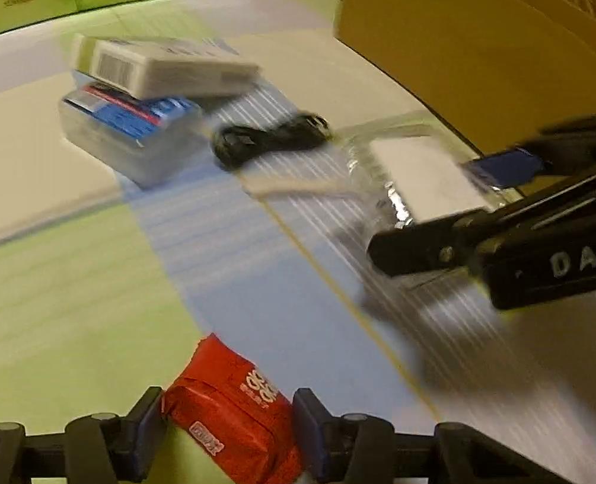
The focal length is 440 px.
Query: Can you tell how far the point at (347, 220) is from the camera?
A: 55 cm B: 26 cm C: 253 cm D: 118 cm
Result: B
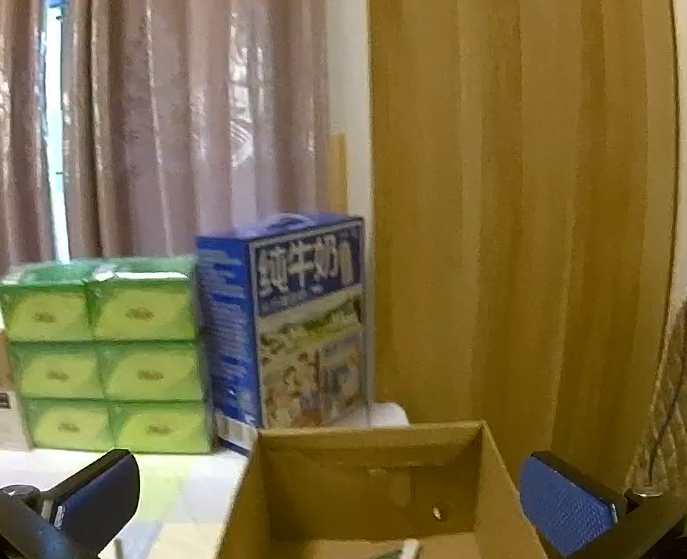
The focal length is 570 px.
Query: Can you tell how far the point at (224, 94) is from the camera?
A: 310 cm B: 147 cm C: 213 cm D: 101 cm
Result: B
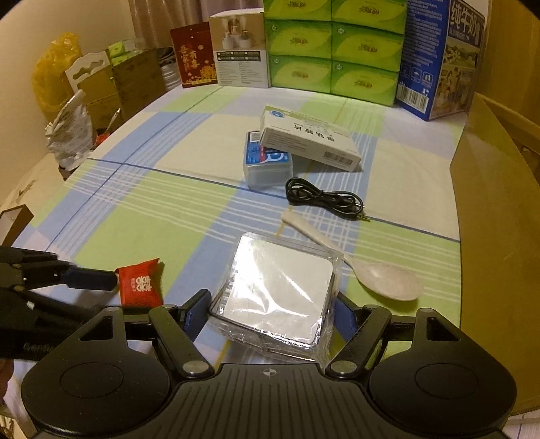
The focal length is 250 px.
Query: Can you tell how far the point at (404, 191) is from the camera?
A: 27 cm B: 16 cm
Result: A
